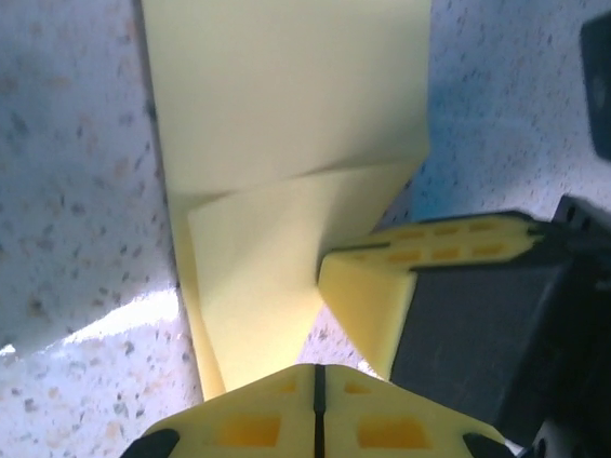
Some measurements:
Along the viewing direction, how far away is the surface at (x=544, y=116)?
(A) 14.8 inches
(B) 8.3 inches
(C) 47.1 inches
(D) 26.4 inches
(B) 8.3 inches
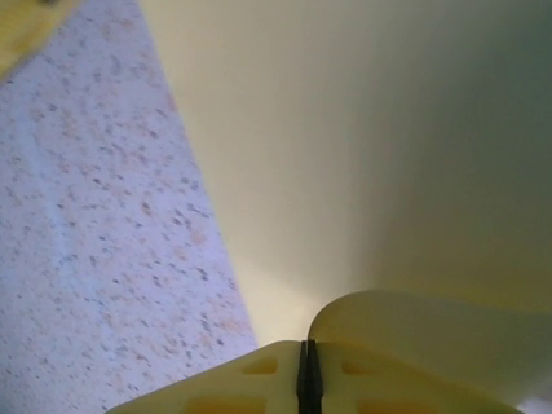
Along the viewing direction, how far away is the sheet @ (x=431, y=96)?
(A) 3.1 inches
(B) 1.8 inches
(A) 3.1 inches
